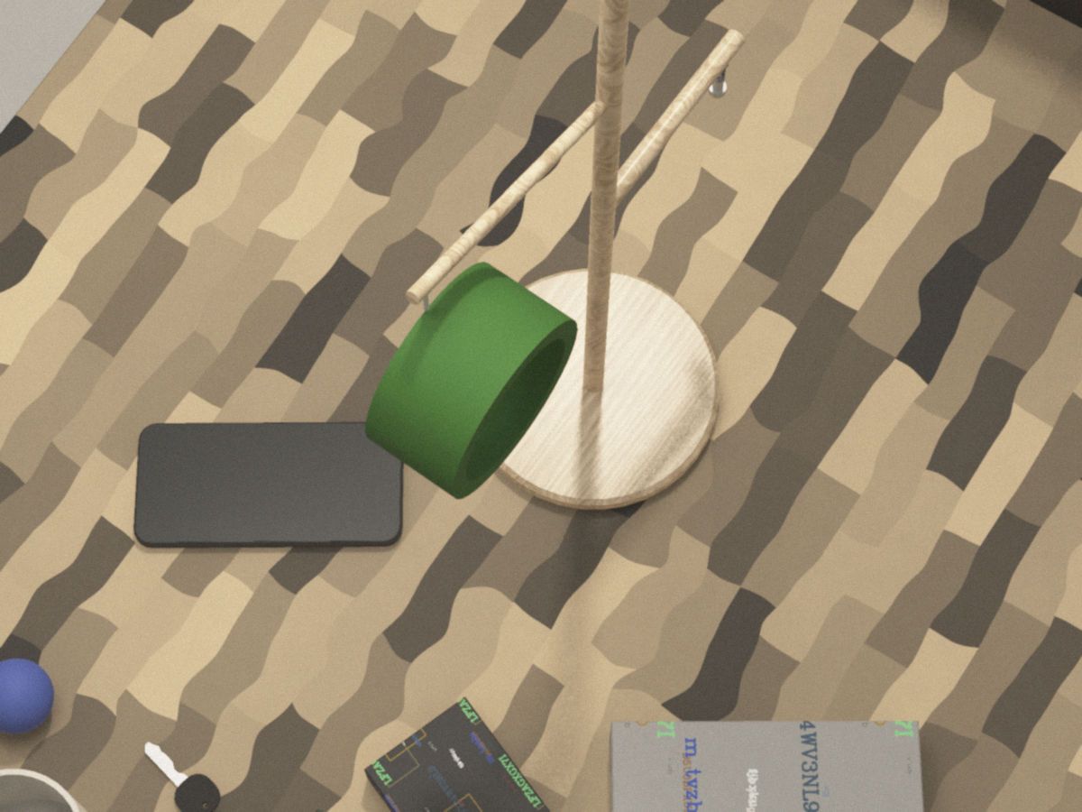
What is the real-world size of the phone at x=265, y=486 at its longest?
0.16 m.

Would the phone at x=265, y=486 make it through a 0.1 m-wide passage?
Yep.

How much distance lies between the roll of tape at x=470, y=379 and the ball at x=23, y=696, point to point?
0.45 m.

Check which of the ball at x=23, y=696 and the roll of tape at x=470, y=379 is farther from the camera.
The ball.

